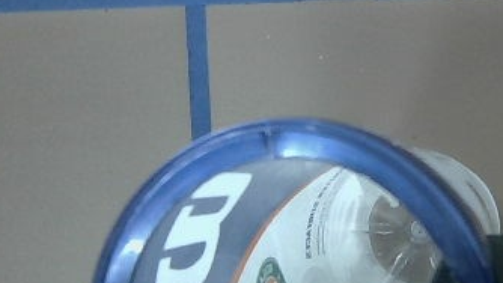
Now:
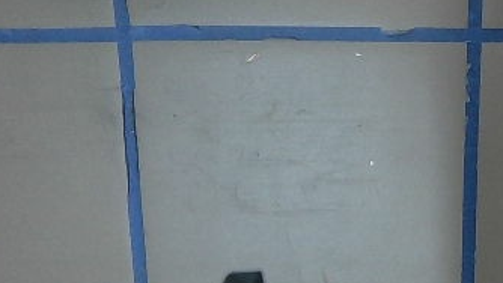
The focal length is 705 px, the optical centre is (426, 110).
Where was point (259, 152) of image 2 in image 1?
out of view
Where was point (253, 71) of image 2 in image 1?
out of view
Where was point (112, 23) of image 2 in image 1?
out of view
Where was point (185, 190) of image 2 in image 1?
out of view
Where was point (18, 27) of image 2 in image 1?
out of view
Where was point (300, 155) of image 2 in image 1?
out of view
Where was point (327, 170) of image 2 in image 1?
out of view
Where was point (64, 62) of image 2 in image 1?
out of view
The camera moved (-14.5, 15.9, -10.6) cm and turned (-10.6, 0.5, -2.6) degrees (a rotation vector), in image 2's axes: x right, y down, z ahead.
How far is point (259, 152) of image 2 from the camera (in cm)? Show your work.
In image 1: out of view, so can't triangulate
Depth ≈ 49.1 cm
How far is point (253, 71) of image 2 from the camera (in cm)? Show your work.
In image 1: out of view, so can't triangulate
Depth ≈ 47.9 cm
